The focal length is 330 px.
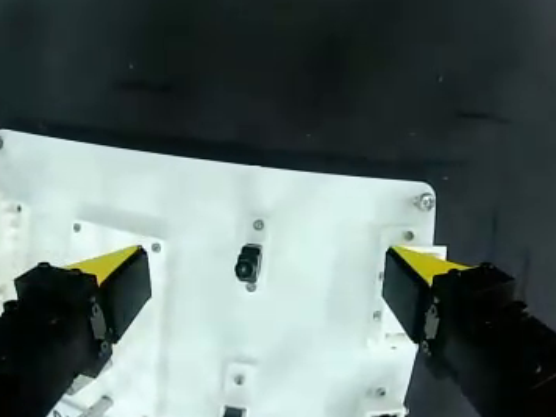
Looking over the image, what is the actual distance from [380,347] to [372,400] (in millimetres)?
35

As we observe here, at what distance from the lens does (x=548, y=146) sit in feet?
0.56

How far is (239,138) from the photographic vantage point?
0.17m

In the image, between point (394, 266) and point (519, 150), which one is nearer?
point (394, 266)

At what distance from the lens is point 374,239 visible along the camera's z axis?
166mm

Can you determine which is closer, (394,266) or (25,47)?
(394,266)

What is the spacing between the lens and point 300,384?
162 millimetres

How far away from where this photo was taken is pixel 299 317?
0.17 m

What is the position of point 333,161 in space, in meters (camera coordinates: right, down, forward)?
(0.029, -0.025, 0.173)

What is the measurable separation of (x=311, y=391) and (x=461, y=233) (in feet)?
0.40

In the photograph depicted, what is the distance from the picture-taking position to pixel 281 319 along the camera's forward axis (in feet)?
0.54

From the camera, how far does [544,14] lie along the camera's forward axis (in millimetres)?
176

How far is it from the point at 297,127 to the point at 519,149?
0.484 feet

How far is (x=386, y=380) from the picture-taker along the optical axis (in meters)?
0.16

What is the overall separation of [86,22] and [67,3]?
1.38 inches

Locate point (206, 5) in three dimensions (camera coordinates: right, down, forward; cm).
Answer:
(-4.7, -12.8, 17.9)

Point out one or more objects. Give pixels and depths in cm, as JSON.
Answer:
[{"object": "board", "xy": [314, 227], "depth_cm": 16.7}, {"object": "small black plug", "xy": [250, 266], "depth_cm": 13.6}]

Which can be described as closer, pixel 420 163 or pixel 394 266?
pixel 394 266
